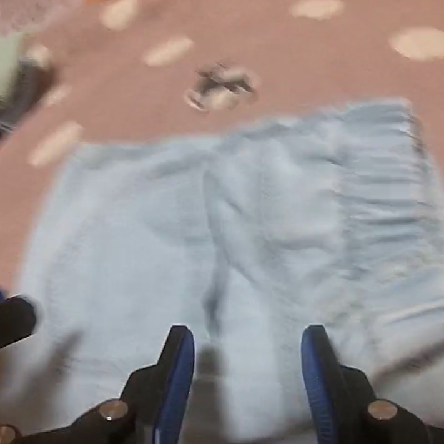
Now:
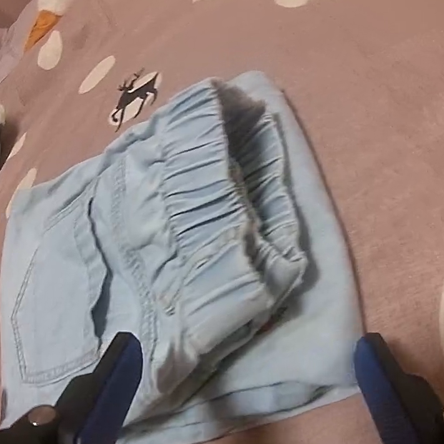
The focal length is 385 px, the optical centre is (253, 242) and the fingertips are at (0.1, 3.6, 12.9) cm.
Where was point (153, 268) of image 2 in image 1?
[304, 272]
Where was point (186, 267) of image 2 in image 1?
[365, 279]
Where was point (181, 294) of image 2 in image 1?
[363, 305]
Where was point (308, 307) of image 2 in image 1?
out of view
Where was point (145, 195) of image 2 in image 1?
[315, 191]
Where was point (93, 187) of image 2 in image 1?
[214, 165]
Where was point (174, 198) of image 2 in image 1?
[357, 204]
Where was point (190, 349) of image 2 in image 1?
[372, 363]
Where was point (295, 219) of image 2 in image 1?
out of view
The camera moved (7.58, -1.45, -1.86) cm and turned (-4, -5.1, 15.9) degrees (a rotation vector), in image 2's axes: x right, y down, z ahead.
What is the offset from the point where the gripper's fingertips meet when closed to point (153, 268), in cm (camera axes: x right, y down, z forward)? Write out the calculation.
Match in image 1: (304, 272)
Lens distortion: small
With the camera's turn undone = (304, 272) rotated by (4, 5.1, -15.9) degrees = (342, 226)
Shift in x = 342 - 153 = 189 px
Pixels from centre = 342 - 253 = 89 px
Depth = (focal length · move right - pixels from centre · move ahead) / shift = (385 · 7.58 - 89 · (-1.86)) / 189 = (2918.3 - (-165.54)) / 189 = 3083.84 / 189 = 16.3 cm
Right of the camera = (x - centre x) · depth / focal length = (153 - 253) · 16.3 / 385 = -4.2 cm
Down from the camera = (y - centre y) · depth / focal length = (268 - 242) · 16.3 / 385 = 1.1 cm
Offset = (right, down, depth) - fingertips = (-4.2, 1.1, 16.3) - (0.1, 3.6, 12.9) = (-4.3, -2.5, 3.4) cm
Between the fingers? no
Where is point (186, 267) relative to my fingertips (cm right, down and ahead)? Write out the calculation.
Match in image 1: (365, 279)
Lens distortion: small
With the camera's turn undone = (365, 279) rotated by (4, 5.1, -15.9) degrees = (405, 215)
Shift in x = 405 - 186 = 219 px
Pixels from centre = 405 - 253 = 152 px
Depth = (focal length · move right - pixels from centre · move ahead) / shift = (385 · 7.58 - 152 · (-1.86)) / 219 = (2918.3 - (-282.72)) / 219 = 3201.02 / 219 = 14.6 cm
Right of the camera = (x - centre x) · depth / focal length = (186 - 253) · 14.6 / 385 = -2.5 cm
Down from the camera = (y - centre y) · depth / focal length = (267 - 242) · 14.6 / 385 = 0.9 cm
Offset = (right, down, depth) - fingertips = (-2.5, 0.9, 14.6) - (0.1, 3.6, 12.9) = (-2.6, -2.7, 1.7) cm
Between the fingers? no
